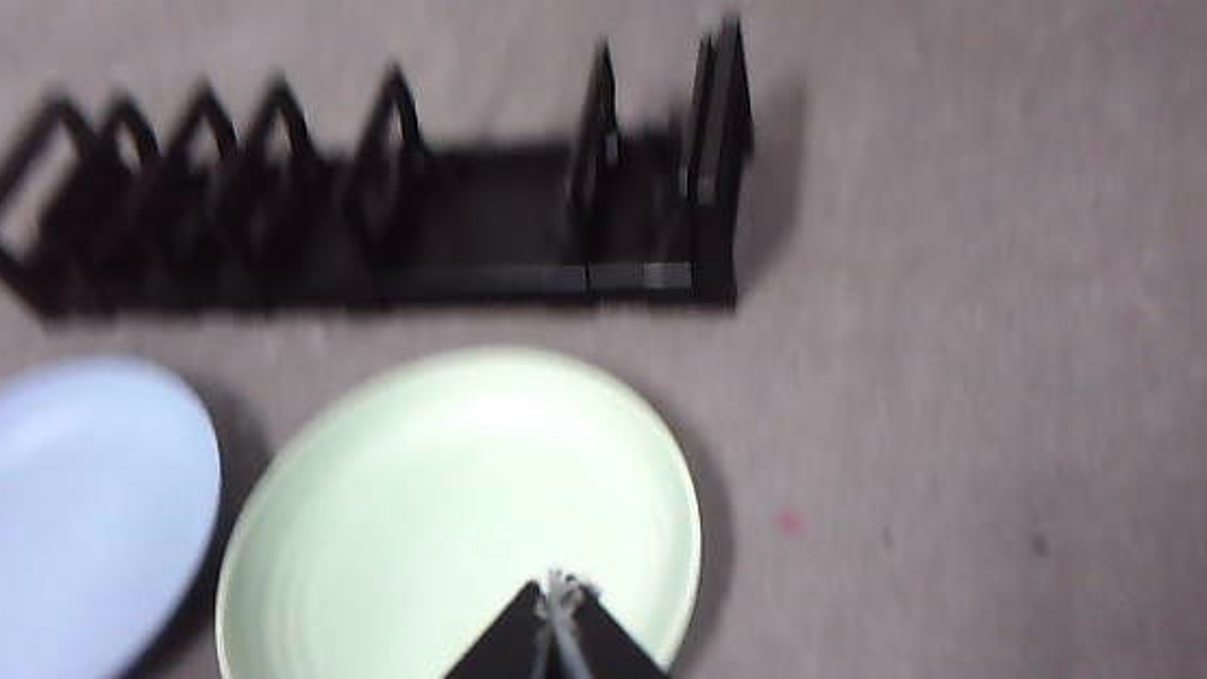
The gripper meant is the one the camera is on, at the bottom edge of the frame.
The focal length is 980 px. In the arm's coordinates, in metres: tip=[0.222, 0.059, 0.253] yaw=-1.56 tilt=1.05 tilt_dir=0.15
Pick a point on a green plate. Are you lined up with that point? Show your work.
Green plate: pixel (462, 536)
Going straight down, the gripper lands: below the image
Error right in the image ~ -0.098 m
Error up in the image ~ 0.165 m
Image right, in the arm's axes = (cos(yaw), sin(yaw)) = (cos(-1.56), sin(-1.56)) = (0.011, -1.000)
Image up, in the arm's axes = (-sin(yaw), cos(yaw)) = (1.000, 0.011)
Move = error right * image right + error up * image up = -0.098 * (0.011, -1.000) + 0.165 * (1.000, 0.011) = (0.164, 0.100) m
Goal = tip + move = (0.222, 0.059) + (0.164, 0.100) = (0.386, 0.159) m
Length of the move = sqrt(0.164**2 + 0.100**2) = 0.192 m
Lined up (within 0.02 m)? 0.192 >= 0.02, so no
